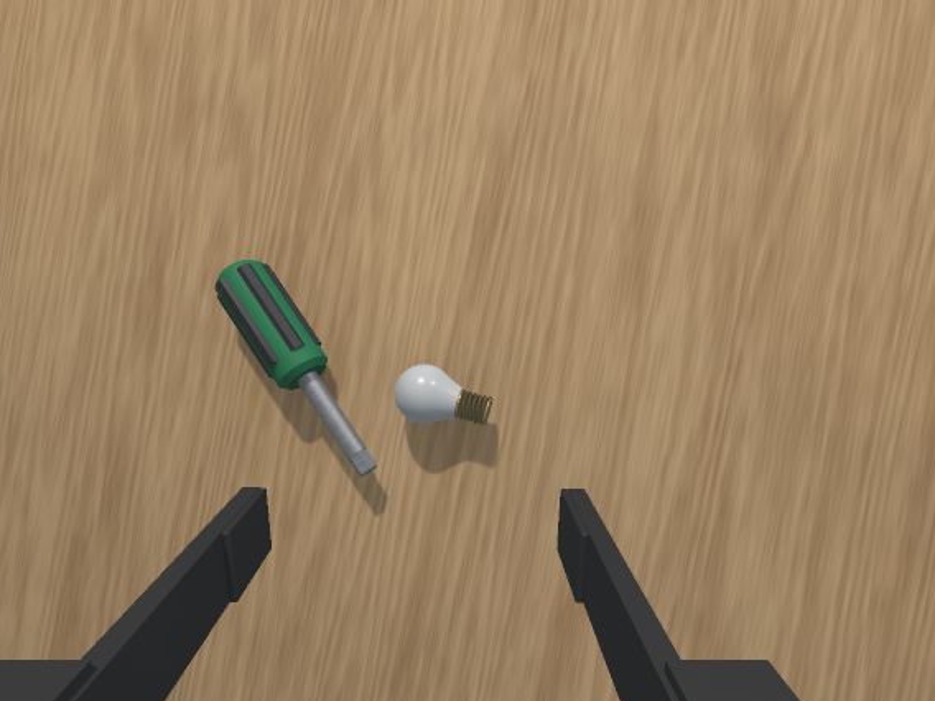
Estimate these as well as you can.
Q: The screwdriver: left or right of the hand?
A: Left.
Q: Compute the left/right, up/down and forward/back components of the move to the bulb, in the hand frame. Give it in centimetres.
A: Right 0.3 cm; up 0.7 cm; forward 9.4 cm.
Q: Depth estimate for the screwdriver, please. Give it in centimetres.
A: About 23.0 cm.
Q: What would it take, sideways and vertically, for the arm to point at the spot at pixel column 815, row 543 in centimetres?
A: Right 16.4 cm; down 5.3 cm.
Q: In the wrist camera's image, what's the vertical gap between the screwdriver and the gripper's pointing direction in centimetres?
A: Up 2.7 cm.
Q: Along the approach vector, what's the offset from the TCP to the spot at pixel column 88, row 380 in centimetres?
A: About 15.1 cm.
